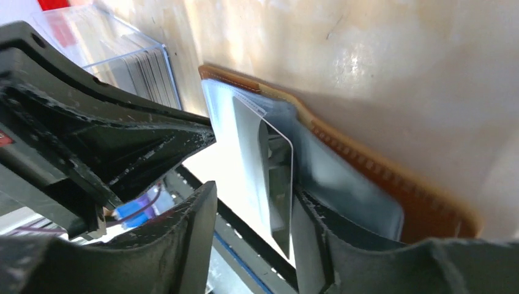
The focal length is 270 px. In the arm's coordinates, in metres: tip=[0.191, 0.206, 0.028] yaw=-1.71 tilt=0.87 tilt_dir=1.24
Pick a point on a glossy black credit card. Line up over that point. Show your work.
Glossy black credit card: pixel (275, 184)
Going straight down, the gripper lands at: (259, 180)
Offset right in the picture ≈ 0.012 m
Offset up in the picture ≈ 0.008 m
Picture right, in the arm's axes = (cos(yaw), sin(yaw)) = (cos(-1.71), sin(-1.71)) = (-0.139, -0.990)
Picture up, in the arm's axes = (-sin(yaw), cos(yaw)) = (0.990, -0.139)
Move = offset right × picture right + offset up × picture up = 0.012 × (-0.139, -0.990) + 0.008 × (0.990, -0.139) = (0.006, -0.013) m
New position = tip + move = (0.191, 0.206) + (0.006, -0.013) = (0.197, 0.193) m
Length of the move = √(0.006² + (-0.013)²) = 0.014 m
Lined up to begin with (within 0.02 m)? 0.014 < 0.02, so yes
